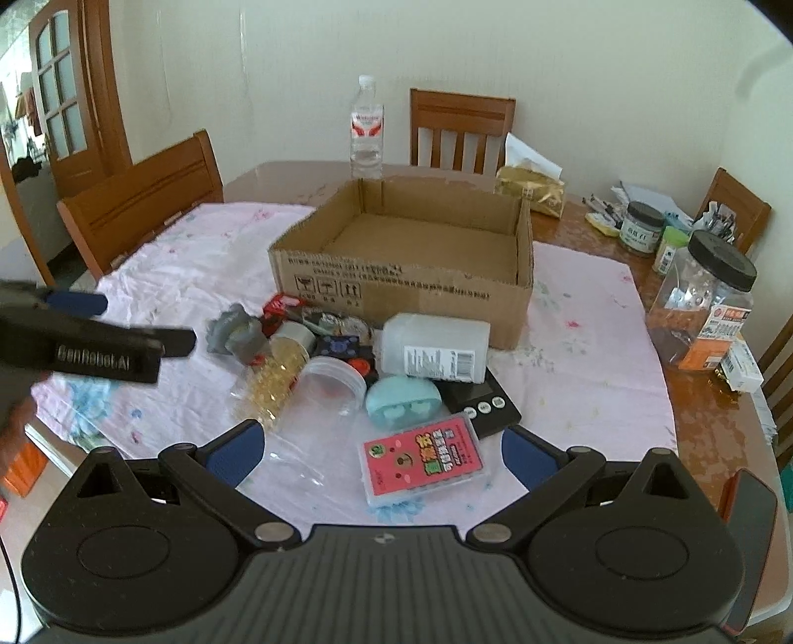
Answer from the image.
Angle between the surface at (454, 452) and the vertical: 83°
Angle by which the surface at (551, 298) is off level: 0°
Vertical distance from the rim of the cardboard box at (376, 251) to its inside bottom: 65 millimeters
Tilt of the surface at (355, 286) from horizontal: 90°
